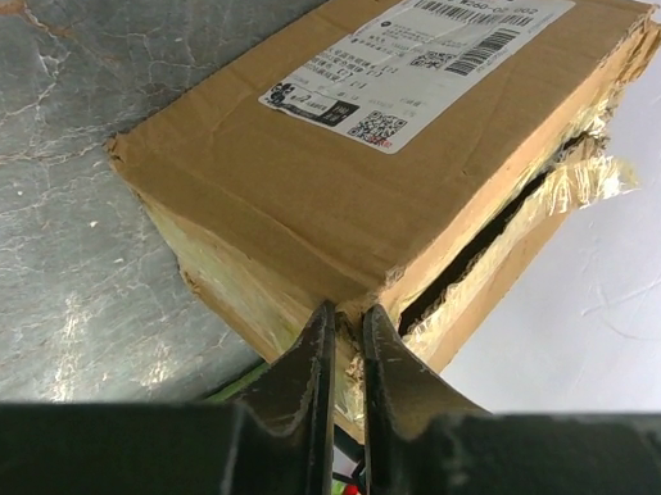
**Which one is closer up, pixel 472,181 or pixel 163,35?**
pixel 472,181

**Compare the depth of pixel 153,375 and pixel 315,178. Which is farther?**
pixel 153,375

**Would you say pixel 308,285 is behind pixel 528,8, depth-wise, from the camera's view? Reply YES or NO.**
NO

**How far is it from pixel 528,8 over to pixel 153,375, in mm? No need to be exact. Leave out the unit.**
275

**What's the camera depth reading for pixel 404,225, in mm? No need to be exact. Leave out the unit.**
146

